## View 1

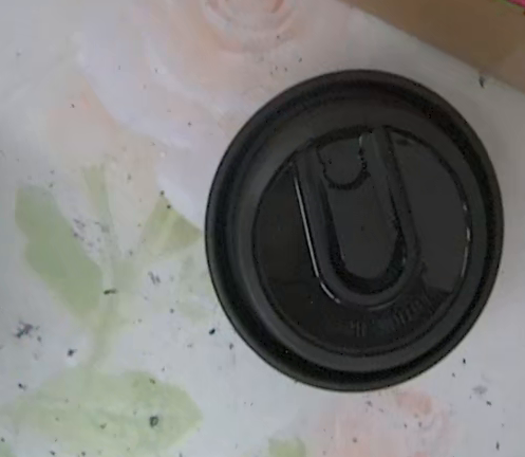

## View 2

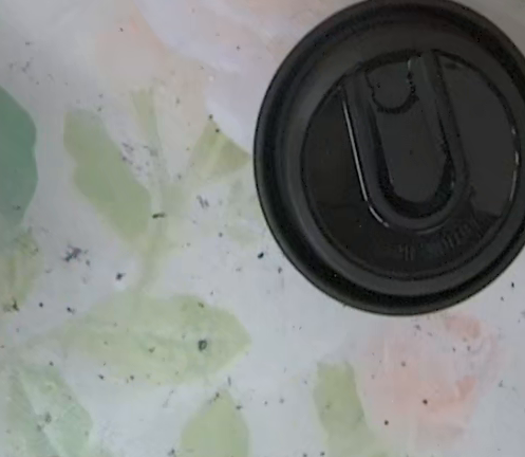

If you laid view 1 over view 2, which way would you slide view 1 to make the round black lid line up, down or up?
up
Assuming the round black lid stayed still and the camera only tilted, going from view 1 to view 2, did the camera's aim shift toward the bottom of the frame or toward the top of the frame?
toward the bottom of the frame
